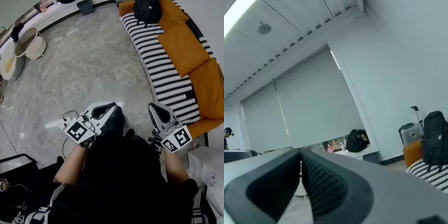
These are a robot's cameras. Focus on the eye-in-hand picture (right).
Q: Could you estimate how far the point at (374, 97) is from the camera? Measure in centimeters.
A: roughly 198 centimeters
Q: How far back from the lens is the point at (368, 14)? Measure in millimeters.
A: roughly 1851 millimeters
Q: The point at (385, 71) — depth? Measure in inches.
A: roughly 75 inches
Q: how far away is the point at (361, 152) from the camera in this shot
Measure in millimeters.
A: roughly 2157 millimeters
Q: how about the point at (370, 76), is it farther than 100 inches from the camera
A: no
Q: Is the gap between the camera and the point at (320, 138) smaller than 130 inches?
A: yes
